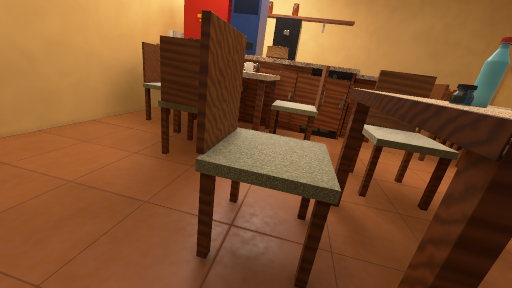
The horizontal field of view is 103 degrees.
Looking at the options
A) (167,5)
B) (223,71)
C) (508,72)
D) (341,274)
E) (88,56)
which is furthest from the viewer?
(508,72)

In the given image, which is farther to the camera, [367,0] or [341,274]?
[367,0]

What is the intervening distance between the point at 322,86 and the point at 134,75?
95.90 inches

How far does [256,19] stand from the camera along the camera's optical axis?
2733mm

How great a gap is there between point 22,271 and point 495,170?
4.276ft

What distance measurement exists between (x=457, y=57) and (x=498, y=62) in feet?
16.002

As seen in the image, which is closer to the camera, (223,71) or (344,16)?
(223,71)

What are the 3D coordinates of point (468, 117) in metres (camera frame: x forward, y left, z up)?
(0.349, -0.359, 0.045)

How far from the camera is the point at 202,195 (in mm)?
758

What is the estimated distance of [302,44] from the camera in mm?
4574

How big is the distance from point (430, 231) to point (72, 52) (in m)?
2.856

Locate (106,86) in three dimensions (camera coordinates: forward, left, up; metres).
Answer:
(2.411, 1.749, 0.673)

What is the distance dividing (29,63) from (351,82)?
3.255 m

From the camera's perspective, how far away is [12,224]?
88.7 cm

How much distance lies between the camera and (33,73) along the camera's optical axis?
1.738 m

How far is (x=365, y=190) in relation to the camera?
58.63 inches

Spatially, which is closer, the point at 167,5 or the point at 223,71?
the point at 223,71

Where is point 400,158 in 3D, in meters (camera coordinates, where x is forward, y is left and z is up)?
(2.499, -1.753, -0.176)

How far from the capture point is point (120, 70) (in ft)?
8.371

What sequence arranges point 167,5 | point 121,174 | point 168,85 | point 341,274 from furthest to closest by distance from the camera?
point 167,5 > point 168,85 > point 121,174 > point 341,274

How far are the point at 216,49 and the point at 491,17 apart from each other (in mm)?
5785

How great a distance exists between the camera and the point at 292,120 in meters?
2.956

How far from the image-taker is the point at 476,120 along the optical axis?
332 millimetres
